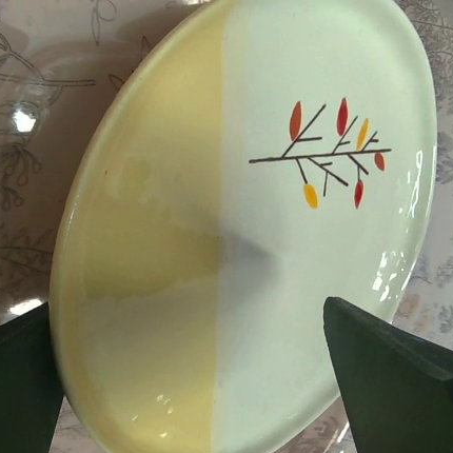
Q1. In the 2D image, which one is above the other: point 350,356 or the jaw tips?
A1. the jaw tips

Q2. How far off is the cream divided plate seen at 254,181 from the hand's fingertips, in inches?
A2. 2.2 in

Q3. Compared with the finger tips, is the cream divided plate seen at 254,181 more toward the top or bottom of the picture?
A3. top

